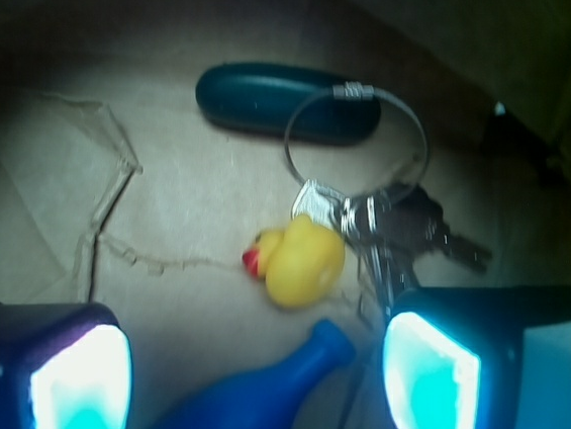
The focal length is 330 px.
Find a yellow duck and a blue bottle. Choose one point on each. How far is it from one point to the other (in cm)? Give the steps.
Yellow duck: pixel (301, 259), depth: about 10.9 cm
Blue bottle: pixel (266, 388), depth: about 11.0 cm
Difference in the image plane: about 4.5 cm
Depth difference = 11.0 - 10.9 = 0.1 cm
Distance = sqrt(difference in the image plane^2 + depth difference^2) = sqrt(4.5^2 + 0.1^2) = 4.5 cm
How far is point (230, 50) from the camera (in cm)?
13.9
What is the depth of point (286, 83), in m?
0.125
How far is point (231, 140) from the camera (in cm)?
14.0
